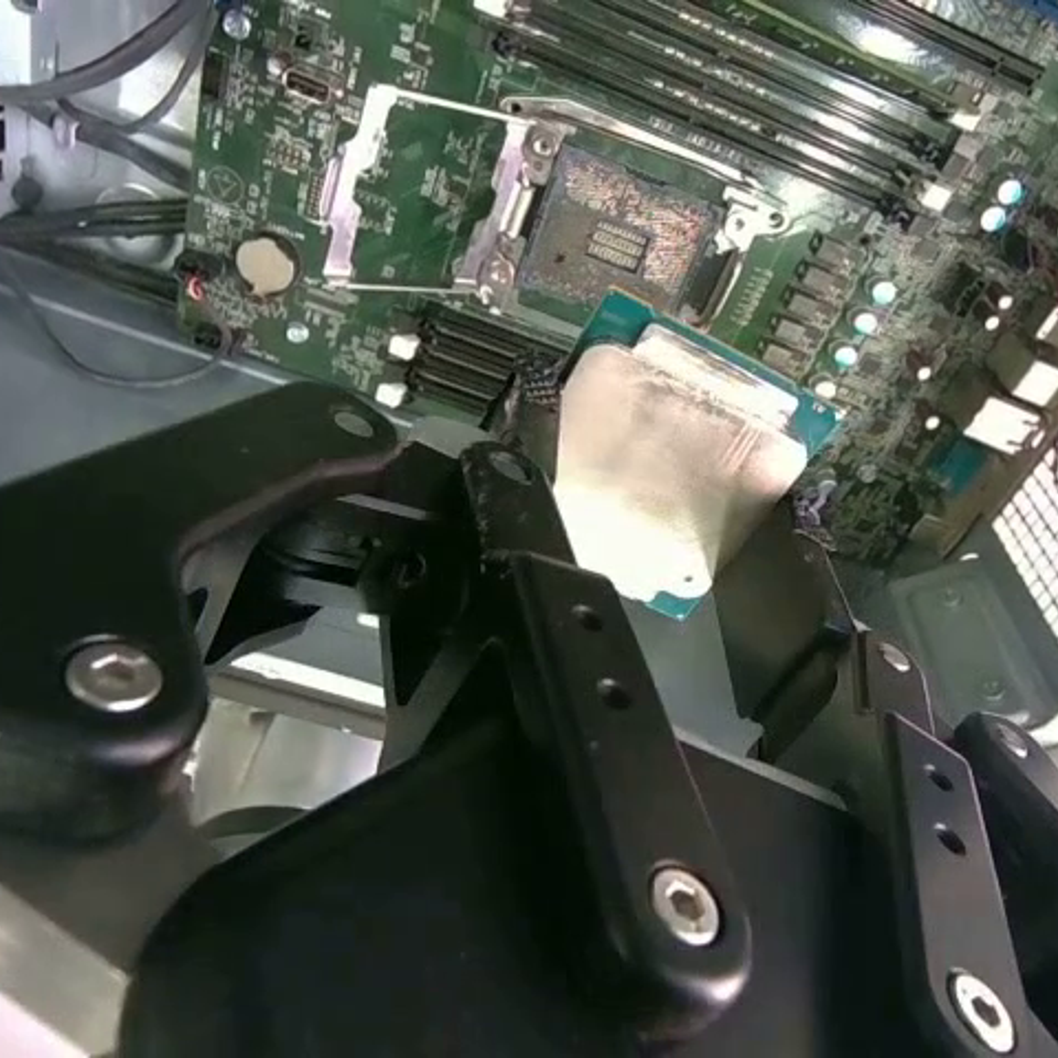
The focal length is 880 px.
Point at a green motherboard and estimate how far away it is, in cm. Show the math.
Position in the image: (849, 186)
Opposite edges: (192, 282), (1045, 282)
Size in pixels = 1045 − 192 = 853 px
Actual size ≈ 29.5 cm
Depth = focal length × actual size / size in pixels = 880 × 29.5 / 853 = 30.4 cm
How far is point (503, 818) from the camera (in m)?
0.071
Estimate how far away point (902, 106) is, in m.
0.273
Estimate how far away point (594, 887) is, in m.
0.061
